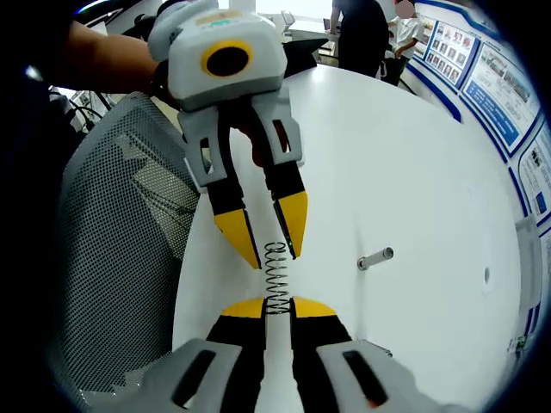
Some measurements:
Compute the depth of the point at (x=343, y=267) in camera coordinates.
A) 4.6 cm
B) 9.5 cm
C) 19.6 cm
C)

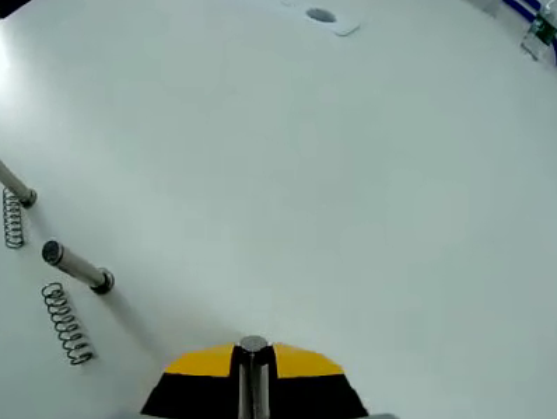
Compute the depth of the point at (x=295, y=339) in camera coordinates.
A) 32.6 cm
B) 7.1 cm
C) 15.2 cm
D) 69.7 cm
C)

